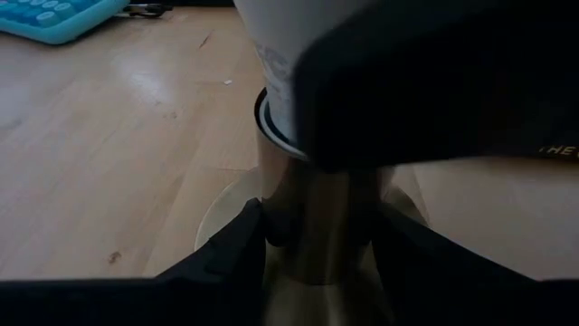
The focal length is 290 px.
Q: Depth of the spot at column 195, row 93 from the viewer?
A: 22.9 centimeters
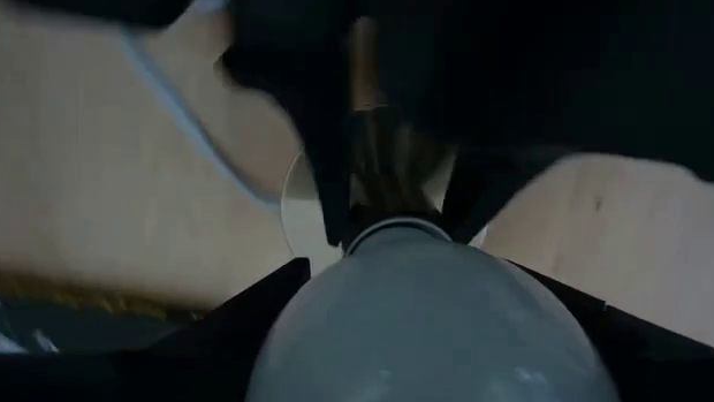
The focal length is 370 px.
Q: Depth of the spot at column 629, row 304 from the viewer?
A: 19.8 centimeters
